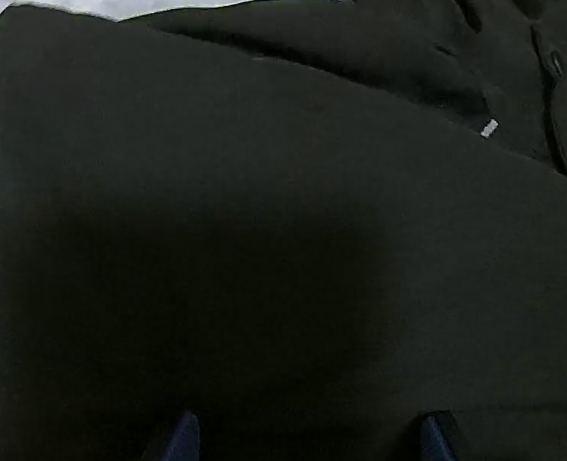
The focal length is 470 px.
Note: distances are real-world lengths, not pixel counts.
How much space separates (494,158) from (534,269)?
0.034 meters

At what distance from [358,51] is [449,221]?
7.8 centimetres

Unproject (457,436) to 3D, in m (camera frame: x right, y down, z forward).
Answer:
(0.039, 0.046, 0.093)

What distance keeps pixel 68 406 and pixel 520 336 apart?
11.9cm

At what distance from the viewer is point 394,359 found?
4.34 inches

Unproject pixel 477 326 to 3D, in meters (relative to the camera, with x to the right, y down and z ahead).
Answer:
(0.051, 0.024, 0.114)

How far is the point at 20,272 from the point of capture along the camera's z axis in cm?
10.4

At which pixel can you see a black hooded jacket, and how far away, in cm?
(287,249), 11.3 cm

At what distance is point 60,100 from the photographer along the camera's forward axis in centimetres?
11.8

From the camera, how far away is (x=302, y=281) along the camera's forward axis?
0.366 ft

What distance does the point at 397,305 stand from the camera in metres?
0.112

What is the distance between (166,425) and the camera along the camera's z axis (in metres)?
0.098

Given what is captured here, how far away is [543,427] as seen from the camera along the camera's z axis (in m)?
0.112

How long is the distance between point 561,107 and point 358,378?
0.161 metres

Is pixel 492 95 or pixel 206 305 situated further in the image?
pixel 492 95

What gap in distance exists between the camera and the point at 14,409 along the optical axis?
93 mm

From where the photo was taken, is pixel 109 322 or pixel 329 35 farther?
pixel 329 35

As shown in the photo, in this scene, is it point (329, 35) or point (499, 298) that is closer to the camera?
point (499, 298)
